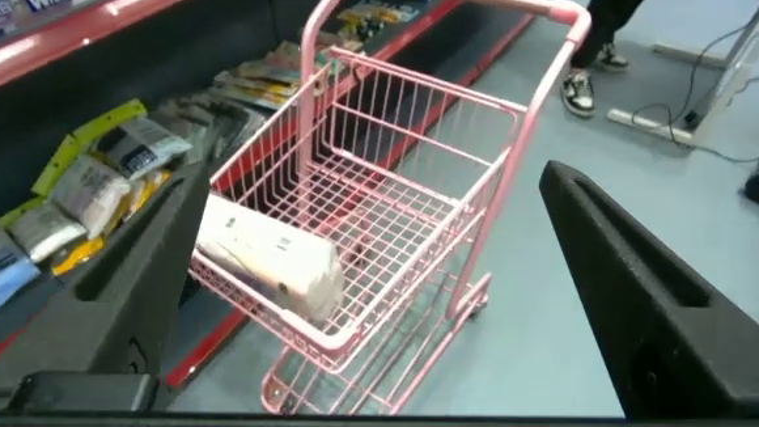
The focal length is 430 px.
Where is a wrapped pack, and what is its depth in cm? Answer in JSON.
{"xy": [267, 259], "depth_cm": 51.4}
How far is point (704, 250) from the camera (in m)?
1.27
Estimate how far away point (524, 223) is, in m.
1.35
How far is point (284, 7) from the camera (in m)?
1.23
